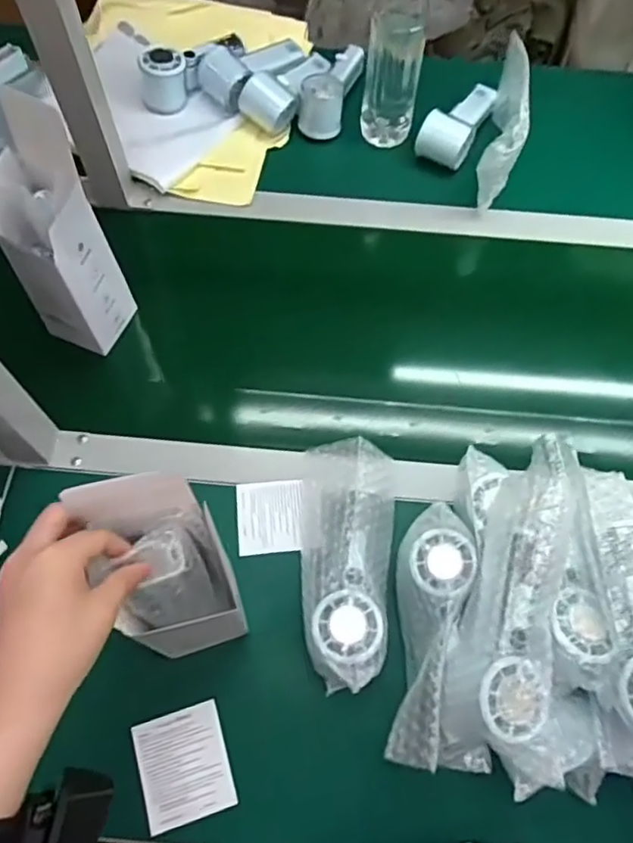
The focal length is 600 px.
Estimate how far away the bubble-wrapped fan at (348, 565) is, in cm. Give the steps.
Endpoints: (355, 437), (353, 692)
Actual span ~ 22.2 cm
Span in the image = sqrt((355 - 353)**2 + (692 - 437)**2) = 255 px
Distance = focal length * actual span / span in the image = 600 * 22.2 / 255 = 52.2 cm
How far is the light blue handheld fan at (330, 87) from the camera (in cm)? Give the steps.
Endpoints: (349, 45), (314, 140)
Actual span ~ 13.6 cm
Span in the image = sqrt((349 - 314)**2 + (140 - 45)**2) = 101 px
Distance = focal length * actual span / span in the image = 600 * 13.6 / 101 = 80.8 cm
